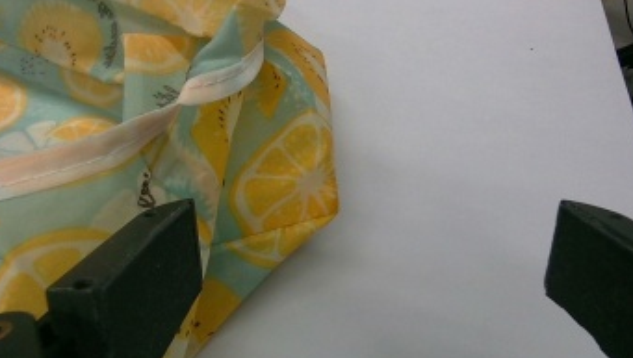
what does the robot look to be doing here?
It seems to be getting ready to grasp or move the fruit-patterned fabric item.

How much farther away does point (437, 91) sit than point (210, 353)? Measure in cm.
Subtracting the depth of point (210, 353) from that of point (437, 91) gives 8.1 cm.

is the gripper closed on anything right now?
No, the jaws are open.

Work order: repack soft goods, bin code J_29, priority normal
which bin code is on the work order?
The bin code on the work order is J_29.

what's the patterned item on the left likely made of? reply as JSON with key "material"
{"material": "fabric"}

